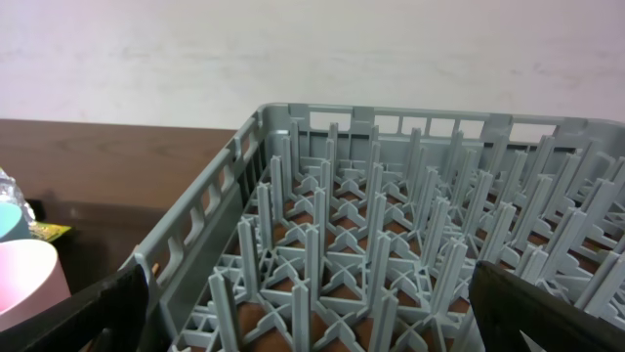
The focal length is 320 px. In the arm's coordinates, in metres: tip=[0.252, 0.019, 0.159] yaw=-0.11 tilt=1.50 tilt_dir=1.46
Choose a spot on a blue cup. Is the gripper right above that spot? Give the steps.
Blue cup: at (16, 221)
Where the gripper would land: below the picture
Error right in the picture ≈ -0.235 m
Error up in the picture ≈ 0.133 m
Picture right, in the arm's axes = (cos(yaw), sin(yaw)) = (cos(-0.11), sin(-0.11)) = (0.994, -0.110)
Picture up, in the arm's axes = (-sin(yaw), cos(yaw)) = (0.110, 0.994)
Move = error right * picture right + error up * picture up = -0.235 * (0.994, -0.110) + 0.133 * (0.110, 0.994) = (-0.219, 0.158) m
Goal = tip + move = (0.252, 0.019) + (-0.219, 0.158) = (0.033, 0.177) m
Length of the move = sqrt((-0.219)^2 + 0.158^2) = 0.270 m
Lined up (within 0.02 m)? 0.270 >= 0.02, so no
